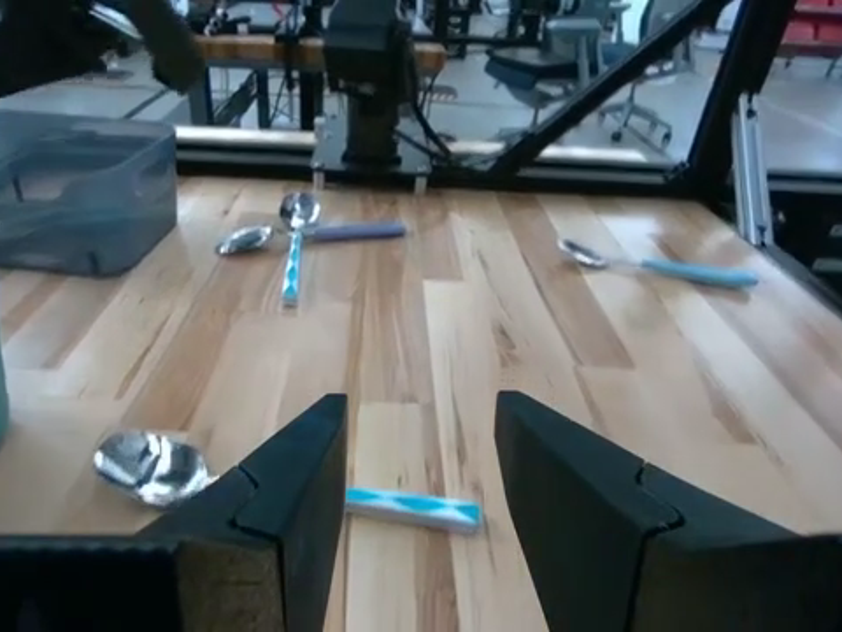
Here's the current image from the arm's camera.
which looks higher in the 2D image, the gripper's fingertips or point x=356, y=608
The gripper's fingertips

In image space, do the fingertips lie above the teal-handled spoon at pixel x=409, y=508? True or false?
True

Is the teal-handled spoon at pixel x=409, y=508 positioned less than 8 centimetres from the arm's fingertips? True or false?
False

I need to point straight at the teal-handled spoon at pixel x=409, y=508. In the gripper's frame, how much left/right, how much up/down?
Right by 0.4 centimetres, down by 10.9 centimetres

